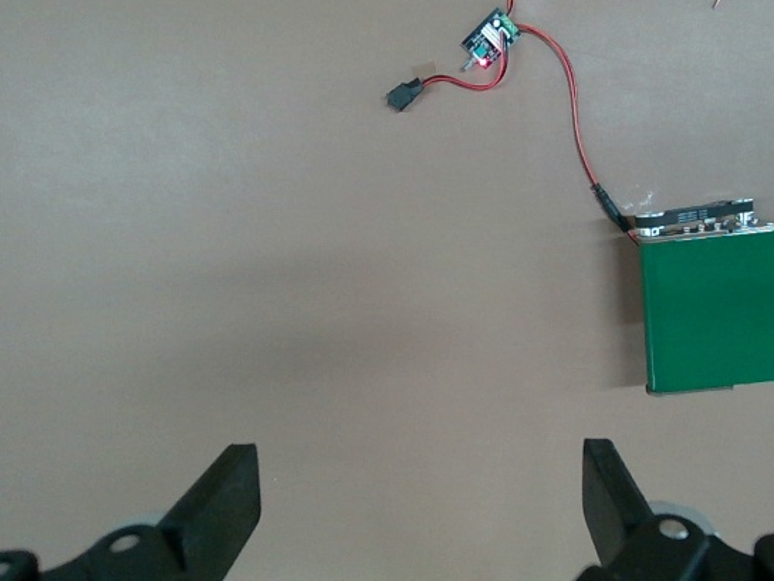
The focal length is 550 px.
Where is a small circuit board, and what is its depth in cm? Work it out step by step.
Pixel: (484, 41)
Edge pixels: (463, 66), (509, 20)
Apparent size = sqrt((509 - 463)^2 + (66 - 20)^2) = 65 px
Actual size: about 6.3 cm
Depth = focal length * actual size / apparent size = 550 * 6.3 / 65 = 53.3 cm
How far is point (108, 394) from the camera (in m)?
0.62
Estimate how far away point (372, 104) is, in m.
0.56
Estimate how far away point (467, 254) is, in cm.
58.7
